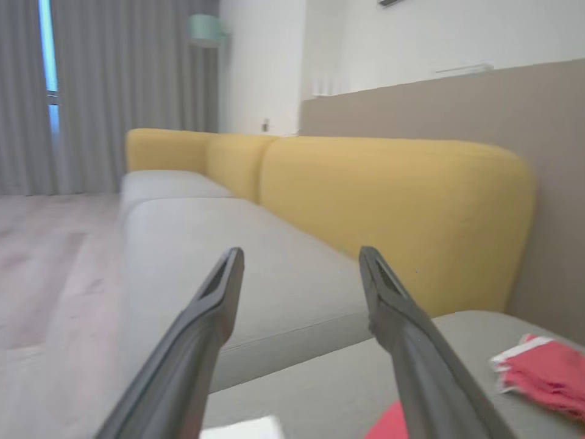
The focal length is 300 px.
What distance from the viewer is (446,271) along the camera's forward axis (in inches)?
25.23

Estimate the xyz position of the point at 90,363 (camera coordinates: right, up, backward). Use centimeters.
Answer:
(-56.8, -40.5, -81.5)

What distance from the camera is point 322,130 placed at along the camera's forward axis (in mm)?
1604

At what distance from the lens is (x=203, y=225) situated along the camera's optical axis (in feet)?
3.054

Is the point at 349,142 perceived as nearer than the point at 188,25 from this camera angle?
Yes

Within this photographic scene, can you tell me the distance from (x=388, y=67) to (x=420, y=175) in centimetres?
106.5

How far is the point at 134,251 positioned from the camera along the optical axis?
2.636 feet

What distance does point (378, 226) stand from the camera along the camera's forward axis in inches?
31.18

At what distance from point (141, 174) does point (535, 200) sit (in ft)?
7.228

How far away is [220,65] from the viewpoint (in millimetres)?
3193

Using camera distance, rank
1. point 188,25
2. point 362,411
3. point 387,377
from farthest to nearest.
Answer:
1. point 188,25
2. point 387,377
3. point 362,411

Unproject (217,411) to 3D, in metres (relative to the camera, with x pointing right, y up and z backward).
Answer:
(-0.079, -0.200, -0.301)

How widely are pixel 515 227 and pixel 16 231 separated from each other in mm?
2457

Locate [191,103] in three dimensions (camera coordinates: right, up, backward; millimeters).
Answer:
(-1063, 1220, -3218)

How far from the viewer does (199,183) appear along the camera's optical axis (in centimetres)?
185.9

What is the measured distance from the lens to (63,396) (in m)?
0.704

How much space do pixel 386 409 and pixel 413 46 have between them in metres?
1.520

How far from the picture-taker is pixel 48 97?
2659mm

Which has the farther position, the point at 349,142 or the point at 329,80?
the point at 329,80

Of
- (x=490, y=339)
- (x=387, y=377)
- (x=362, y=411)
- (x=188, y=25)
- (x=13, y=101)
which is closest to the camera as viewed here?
(x=362, y=411)

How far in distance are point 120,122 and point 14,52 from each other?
940 mm

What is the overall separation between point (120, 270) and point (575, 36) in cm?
187.9
